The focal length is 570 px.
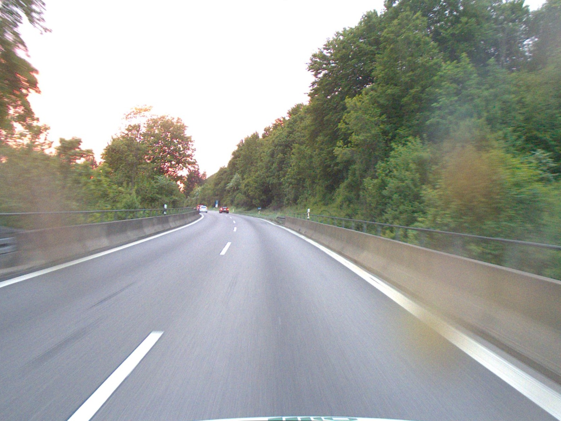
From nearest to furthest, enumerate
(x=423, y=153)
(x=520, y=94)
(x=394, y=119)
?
(x=423, y=153) → (x=520, y=94) → (x=394, y=119)

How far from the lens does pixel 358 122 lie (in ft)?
154

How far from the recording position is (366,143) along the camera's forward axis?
46636 mm

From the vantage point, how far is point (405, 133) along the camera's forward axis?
150ft

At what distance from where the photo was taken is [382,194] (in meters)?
42.3

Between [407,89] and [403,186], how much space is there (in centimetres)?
1435

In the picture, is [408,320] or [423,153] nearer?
[408,320]

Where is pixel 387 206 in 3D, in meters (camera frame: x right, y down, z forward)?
(7.46, -0.27, 39.36)

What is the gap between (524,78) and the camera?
50.2m

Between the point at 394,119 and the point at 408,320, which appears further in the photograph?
the point at 394,119

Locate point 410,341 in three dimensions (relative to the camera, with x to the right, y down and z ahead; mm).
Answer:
(1548, 1477, 6725)

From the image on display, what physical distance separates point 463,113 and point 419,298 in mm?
33166

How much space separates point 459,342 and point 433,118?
36977 mm

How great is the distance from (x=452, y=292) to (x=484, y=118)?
103 ft

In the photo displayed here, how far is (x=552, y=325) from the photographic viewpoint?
582 cm

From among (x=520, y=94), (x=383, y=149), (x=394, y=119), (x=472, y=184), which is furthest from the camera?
(x=394, y=119)

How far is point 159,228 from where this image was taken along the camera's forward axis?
3115 cm

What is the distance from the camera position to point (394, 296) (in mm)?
10040

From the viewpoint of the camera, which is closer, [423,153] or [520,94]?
[423,153]

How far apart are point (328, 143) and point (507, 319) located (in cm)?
5802

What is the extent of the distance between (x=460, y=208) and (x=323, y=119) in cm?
4145

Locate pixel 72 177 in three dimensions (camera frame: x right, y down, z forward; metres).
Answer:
(-9.94, -1.51, 27.05)

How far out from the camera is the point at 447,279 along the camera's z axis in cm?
920
